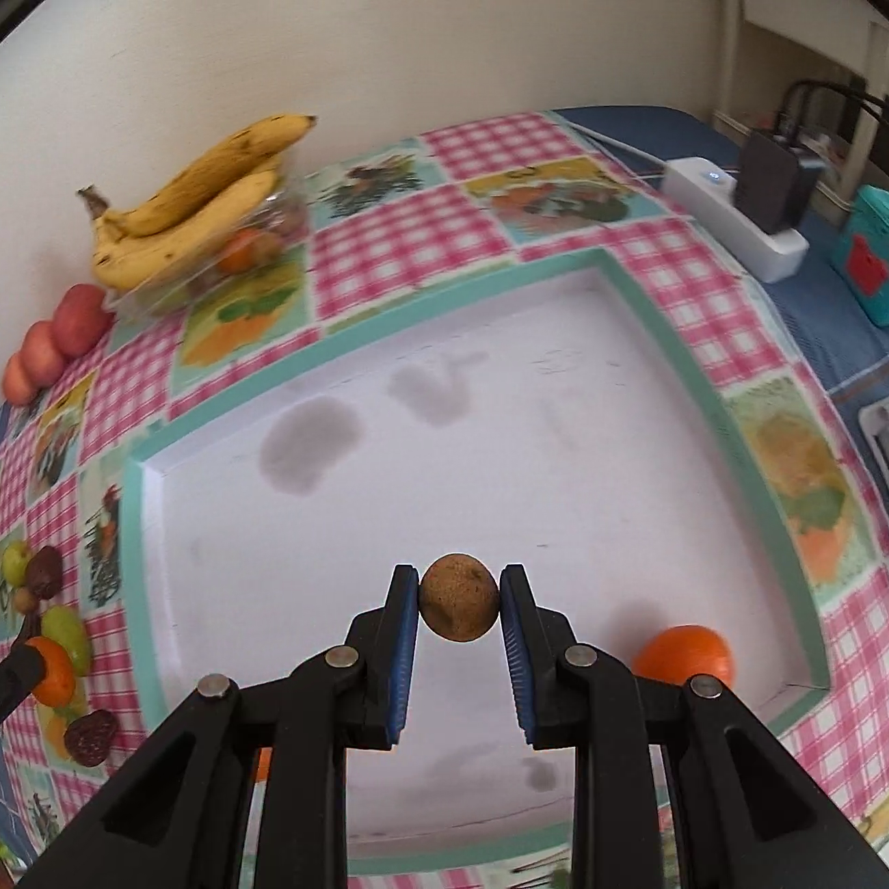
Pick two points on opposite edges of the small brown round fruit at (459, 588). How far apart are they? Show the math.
True size ≈ 2.5 cm
Edges: (459, 553), (459, 642)
Size in pixels = 642 - 553 = 89 px
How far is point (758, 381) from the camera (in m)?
0.18
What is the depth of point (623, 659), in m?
0.15
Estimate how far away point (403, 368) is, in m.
0.21
